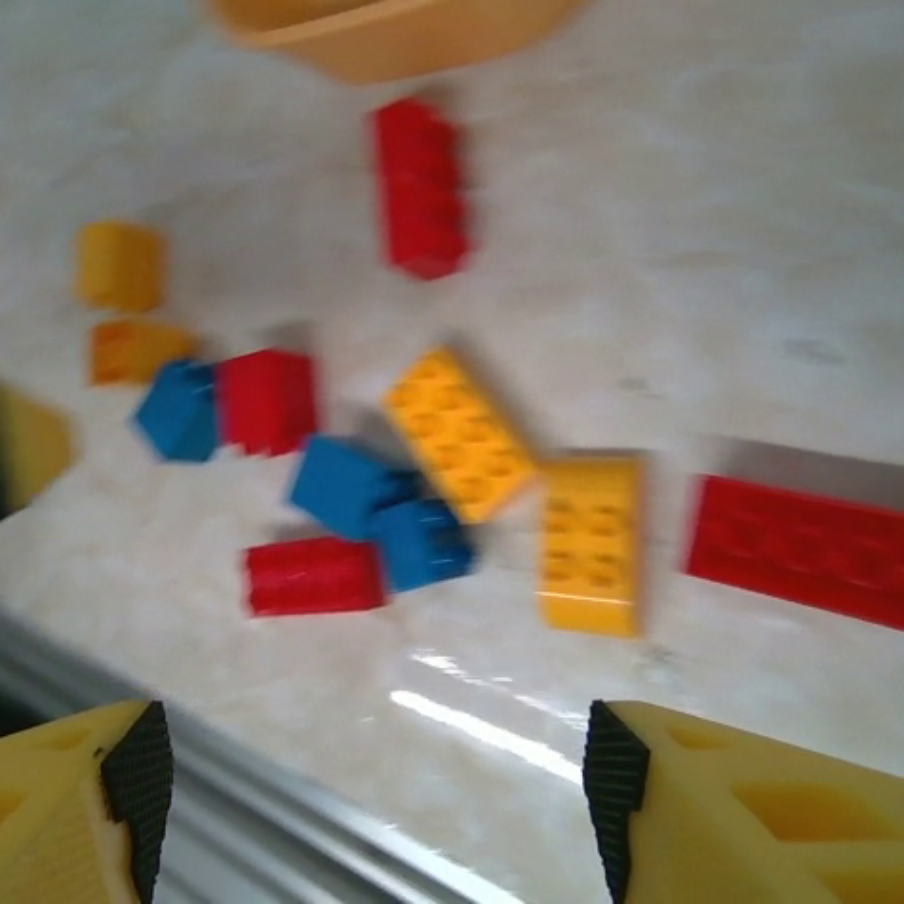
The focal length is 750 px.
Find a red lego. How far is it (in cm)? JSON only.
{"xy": [825, 552], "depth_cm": 21.1}
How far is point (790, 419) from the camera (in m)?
0.236
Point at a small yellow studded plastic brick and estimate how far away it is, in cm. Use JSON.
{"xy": [118, 252], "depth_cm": 38.2}
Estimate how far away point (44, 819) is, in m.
0.063
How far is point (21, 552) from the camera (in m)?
0.467
